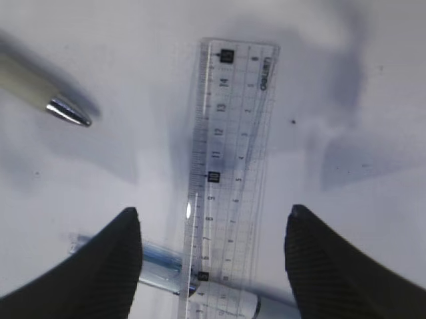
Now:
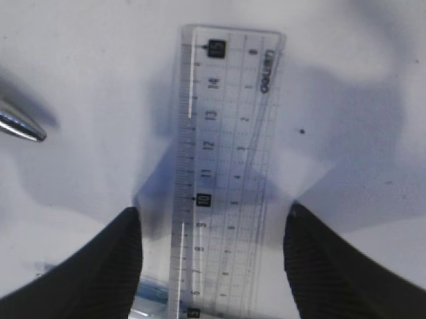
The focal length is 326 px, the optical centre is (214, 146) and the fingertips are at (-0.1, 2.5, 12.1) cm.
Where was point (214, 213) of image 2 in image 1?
[222, 188]
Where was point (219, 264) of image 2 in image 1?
[226, 233]
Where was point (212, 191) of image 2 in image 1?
[220, 169]
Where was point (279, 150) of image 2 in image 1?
[275, 136]
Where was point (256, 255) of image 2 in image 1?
[256, 224]
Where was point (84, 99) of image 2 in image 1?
[122, 94]
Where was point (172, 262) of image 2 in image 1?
[186, 229]
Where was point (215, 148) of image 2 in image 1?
[224, 134]
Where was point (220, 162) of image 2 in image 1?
[228, 145]
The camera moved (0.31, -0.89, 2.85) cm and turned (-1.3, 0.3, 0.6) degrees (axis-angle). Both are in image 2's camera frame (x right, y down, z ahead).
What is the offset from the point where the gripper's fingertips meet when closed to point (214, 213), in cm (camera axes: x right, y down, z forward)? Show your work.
In image 1: (222, 188)
Lens distortion: small
Corrected for the turn = (222, 188) rotated by (1.3, -0.3, -0.6) degrees = (221, 180)
Disparity in y = 180 - 213 = -33 px
Pixels from centre = 180 - 146 = 34 px
Depth = (focal length * move down - pixels from centre * move ahead) / disparity = (326 * (-0.89) - 34 * 2.85) / (-33) = (-290.14 - 96.9) / (-33) = -387.04 / (-33) = 11.7 cm
Right of the camera = (x - centre x) * depth / focal length = (214 - 214) * 11.7 / 326 = 0.0 cm
Down from the camera = (y - centre y) * depth / focal length = (213 - 146) * 11.7 / 326 = 2.4 cm
Offset = (right, down, depth) - fingertips = (0.0, 2.4, 11.7) - (-0.1, 2.5, 12.1) = (0.1, -0.1, -0.4) cm
Is that point where the fingertips would close? yes
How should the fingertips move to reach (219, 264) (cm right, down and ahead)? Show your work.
In image 1: (226, 233)
Lens distortion: small
Corrected for the turn = (226, 233) rotated by (1.3, -0.3, -0.6) degrees = (225, 225)
Disparity in y = 225 - 264 = -39 px
Pixels from centre = 225 - 146 = 79 px
Depth = (focal length * move down - pixels from centre * move ahead) / disparity = (326 * (-0.89) - 79 * 2.85) / (-39) = (-290.14 - 225.15) / (-39) = -515.29 / (-39) = 13.2 cm
Right of the camera = (x - centre x) * depth / focal length = (219 - 214) * 13.2 / 326 = 0.2 cm
Down from the camera = (y - centre y) * depth / focal length = (264 - 146) * 13.2 / 326 = 4.8 cm
Offset = (right, down, depth) - fingertips = (0.2, 4.8, 13.2) - (-0.1, 2.5, 12.1) = (0.3, 2.3, 1.1) cm
Is that point where the fingertips would close? no
